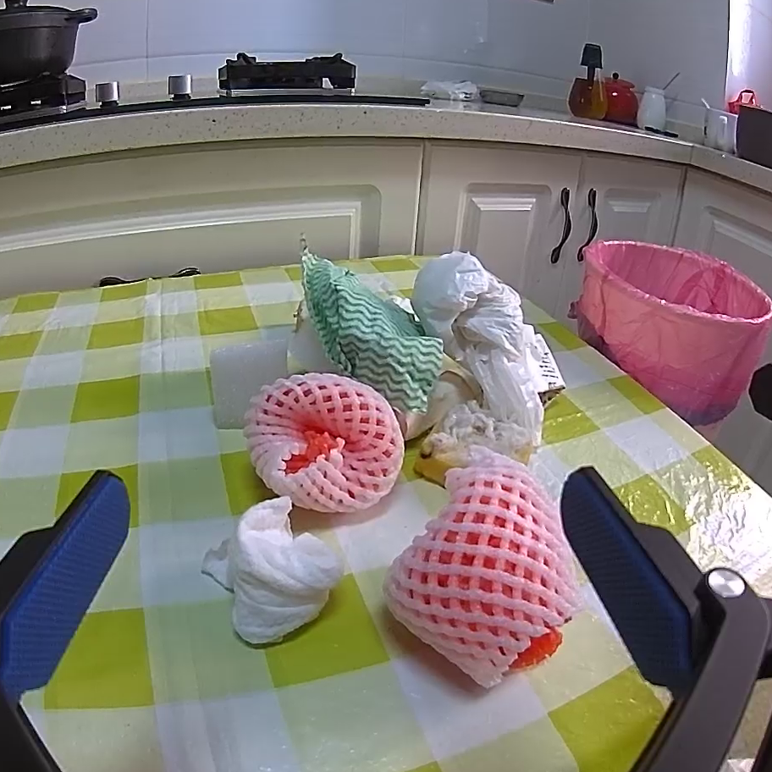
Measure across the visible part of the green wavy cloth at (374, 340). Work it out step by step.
Real size ≈ 10.8 cm
Edges: (304, 291), (435, 383)
Apparent size = √((435 − 304)² + (383 − 291)²) = 160 px
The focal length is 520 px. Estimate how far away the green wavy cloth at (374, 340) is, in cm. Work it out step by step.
Distance from the camera = focal length × real size / apparent size = 520 × 10.8 / 160 = 35.1 cm
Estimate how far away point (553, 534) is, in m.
0.206
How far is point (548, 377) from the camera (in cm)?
38.0
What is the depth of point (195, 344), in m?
0.475
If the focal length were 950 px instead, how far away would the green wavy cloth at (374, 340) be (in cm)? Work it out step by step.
Distance from the camera = focal length × real size / apparent size = 950 × 10.8 / 160 = 64.1 cm
